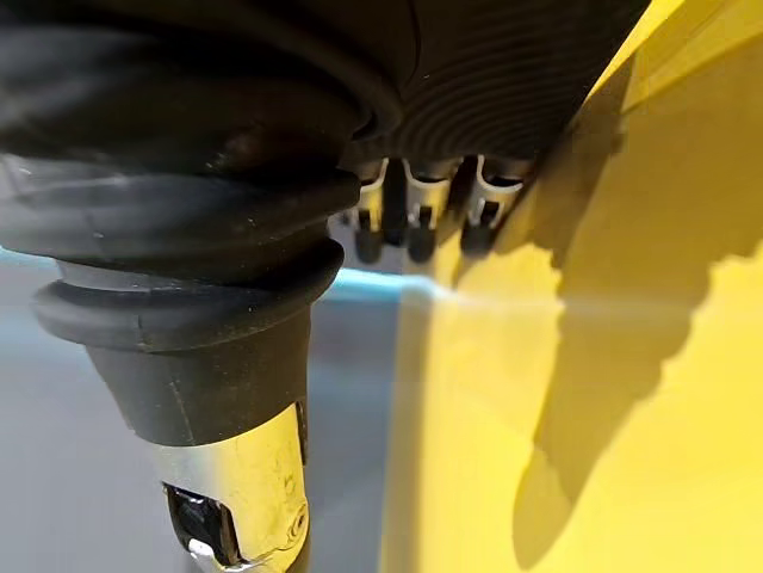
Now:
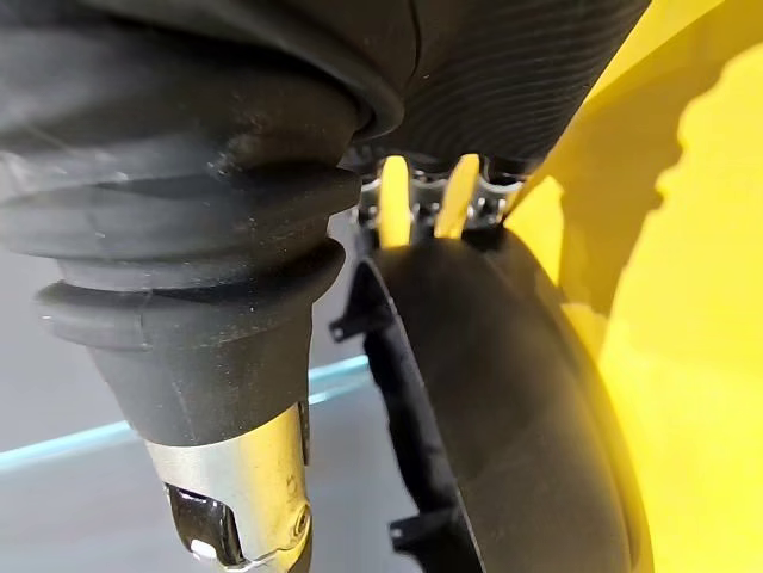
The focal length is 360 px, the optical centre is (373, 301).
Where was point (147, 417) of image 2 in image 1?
on the gripper
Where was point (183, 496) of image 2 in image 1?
on the gripper
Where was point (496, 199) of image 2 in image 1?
on the gripper
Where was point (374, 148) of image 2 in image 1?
on the gripper
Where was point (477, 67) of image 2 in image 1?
on the gripper
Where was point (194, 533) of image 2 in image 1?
on the gripper
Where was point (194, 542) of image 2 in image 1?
on the gripper
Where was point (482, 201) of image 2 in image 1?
on the gripper
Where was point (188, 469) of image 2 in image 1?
on the gripper
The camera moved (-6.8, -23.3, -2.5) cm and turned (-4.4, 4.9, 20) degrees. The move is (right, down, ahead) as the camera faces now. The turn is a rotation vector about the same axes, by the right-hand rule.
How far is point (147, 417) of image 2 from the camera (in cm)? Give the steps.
Same point in image 1: it moves with the camera, so can't triangulate
Estimated depth ≈ 6.5 cm
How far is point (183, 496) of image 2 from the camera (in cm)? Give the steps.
Same point in image 1: it moves with the camera, so can't triangulate
Estimated depth ≈ 7.7 cm
